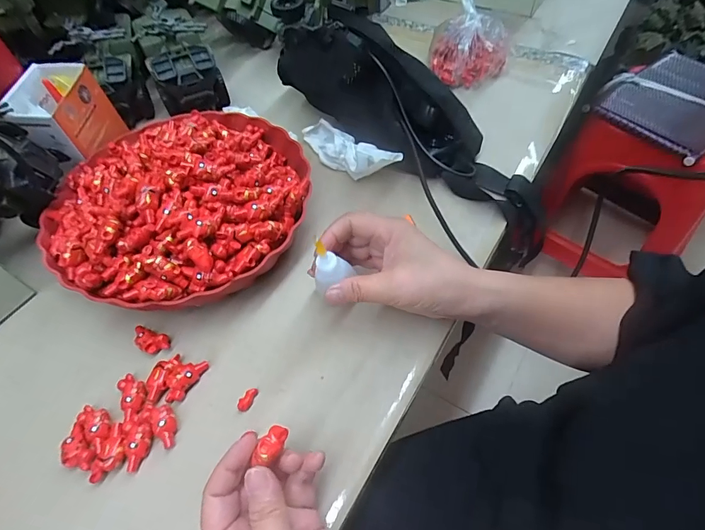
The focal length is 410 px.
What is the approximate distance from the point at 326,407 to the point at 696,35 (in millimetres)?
1512

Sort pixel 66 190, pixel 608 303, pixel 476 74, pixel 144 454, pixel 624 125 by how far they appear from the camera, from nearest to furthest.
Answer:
1. pixel 144 454
2. pixel 608 303
3. pixel 66 190
4. pixel 476 74
5. pixel 624 125

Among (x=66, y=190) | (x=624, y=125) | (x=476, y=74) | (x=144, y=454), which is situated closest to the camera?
(x=144, y=454)

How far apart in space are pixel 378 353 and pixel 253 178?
0.599ft

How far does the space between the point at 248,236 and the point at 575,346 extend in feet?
0.93

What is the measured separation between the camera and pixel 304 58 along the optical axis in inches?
16.49

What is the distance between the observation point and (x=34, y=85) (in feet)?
1.44

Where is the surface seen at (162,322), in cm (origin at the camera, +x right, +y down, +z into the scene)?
(-16.7, 5.0, 35.7)

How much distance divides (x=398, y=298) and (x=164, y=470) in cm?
20.9

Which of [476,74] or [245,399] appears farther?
[476,74]

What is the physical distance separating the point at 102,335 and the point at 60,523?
0.14m

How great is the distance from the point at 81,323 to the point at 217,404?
0.513 ft

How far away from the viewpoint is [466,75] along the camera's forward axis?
1.739 ft

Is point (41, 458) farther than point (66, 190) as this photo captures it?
No

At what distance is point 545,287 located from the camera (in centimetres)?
32.7

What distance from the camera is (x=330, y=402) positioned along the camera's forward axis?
314 mm

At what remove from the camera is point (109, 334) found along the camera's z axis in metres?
0.36

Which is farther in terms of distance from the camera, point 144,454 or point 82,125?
point 82,125

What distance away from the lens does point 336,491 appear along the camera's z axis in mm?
280

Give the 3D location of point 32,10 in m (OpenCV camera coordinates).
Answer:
(-0.381, -0.302, 0.485)

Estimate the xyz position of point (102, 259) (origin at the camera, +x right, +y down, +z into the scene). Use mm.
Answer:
(-196, -4, 319)

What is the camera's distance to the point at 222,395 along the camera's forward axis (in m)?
0.32

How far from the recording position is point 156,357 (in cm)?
33.8
